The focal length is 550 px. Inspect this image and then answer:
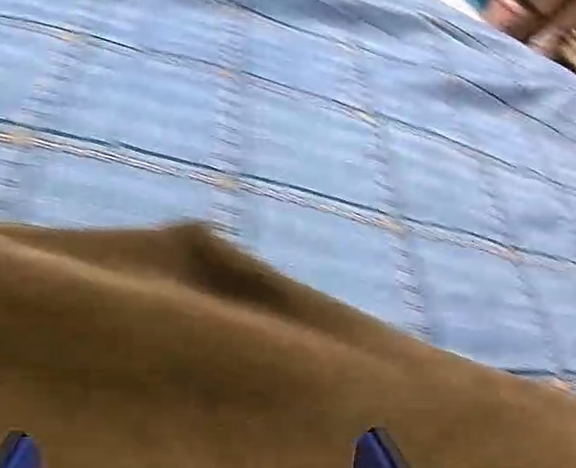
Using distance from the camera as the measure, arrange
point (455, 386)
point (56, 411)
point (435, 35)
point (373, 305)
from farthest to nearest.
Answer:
point (435, 35) > point (373, 305) > point (455, 386) > point (56, 411)

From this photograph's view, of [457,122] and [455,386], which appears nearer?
[455,386]

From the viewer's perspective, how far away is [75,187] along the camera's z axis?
0.288 meters

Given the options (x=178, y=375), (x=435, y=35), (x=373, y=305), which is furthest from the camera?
(x=435, y=35)

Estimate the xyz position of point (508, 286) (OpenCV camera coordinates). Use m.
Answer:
(0.182, 0.038, 0.420)

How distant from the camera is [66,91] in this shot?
33.6cm

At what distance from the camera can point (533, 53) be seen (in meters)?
0.831

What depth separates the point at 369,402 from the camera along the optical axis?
0.232 meters

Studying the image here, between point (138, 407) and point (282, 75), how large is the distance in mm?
347

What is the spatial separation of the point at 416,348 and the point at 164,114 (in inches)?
8.89

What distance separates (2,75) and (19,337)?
21.9cm

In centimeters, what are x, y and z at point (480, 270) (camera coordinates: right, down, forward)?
(15.4, 2.6, 41.6)

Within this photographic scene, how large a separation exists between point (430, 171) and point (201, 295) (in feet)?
0.997

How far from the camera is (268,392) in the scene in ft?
0.705

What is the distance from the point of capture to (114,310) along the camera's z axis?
0.666 feet

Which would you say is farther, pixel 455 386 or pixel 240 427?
pixel 455 386

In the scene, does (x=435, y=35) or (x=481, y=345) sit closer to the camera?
(x=481, y=345)

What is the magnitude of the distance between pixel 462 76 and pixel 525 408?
478 millimetres

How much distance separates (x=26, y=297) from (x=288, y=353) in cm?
11.0

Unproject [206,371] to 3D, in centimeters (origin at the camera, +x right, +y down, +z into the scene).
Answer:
(-3.2, 5.4, 20.8)

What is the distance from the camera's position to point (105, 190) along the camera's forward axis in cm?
29.6

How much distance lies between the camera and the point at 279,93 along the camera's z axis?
443mm

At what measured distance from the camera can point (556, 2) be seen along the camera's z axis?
92.74 inches
